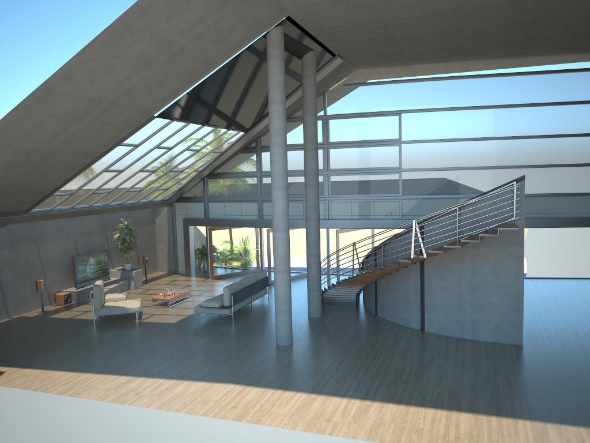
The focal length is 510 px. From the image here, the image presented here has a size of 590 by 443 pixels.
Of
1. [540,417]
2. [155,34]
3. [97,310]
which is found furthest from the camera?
[97,310]

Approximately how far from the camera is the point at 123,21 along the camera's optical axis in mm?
8093

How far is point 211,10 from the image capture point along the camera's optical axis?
907 cm

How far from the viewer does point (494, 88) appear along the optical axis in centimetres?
1578

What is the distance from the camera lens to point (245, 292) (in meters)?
14.1

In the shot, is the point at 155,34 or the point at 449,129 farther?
the point at 449,129

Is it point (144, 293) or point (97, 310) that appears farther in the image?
point (144, 293)

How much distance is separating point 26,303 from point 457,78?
48.0 ft

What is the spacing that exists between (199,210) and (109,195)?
4473 mm

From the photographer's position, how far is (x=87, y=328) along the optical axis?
43.2 feet

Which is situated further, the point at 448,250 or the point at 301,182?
the point at 301,182

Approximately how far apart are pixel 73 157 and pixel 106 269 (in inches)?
261

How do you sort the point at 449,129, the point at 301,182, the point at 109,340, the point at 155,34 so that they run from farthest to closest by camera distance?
the point at 301,182
the point at 449,129
the point at 109,340
the point at 155,34

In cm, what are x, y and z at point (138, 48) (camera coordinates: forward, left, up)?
(905, 277, 306)

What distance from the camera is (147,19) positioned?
839 cm

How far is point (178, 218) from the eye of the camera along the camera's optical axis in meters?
20.3

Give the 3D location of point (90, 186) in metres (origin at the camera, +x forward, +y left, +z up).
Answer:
(14.13, 5.67, 0.96)

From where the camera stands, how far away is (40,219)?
1430 cm

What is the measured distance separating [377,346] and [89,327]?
24.3ft

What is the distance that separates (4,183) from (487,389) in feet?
35.4

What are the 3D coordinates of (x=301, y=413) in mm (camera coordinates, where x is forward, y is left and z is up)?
(8087, -96, -3041)

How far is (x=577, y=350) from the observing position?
10546 mm

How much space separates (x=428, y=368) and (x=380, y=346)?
1.53 meters
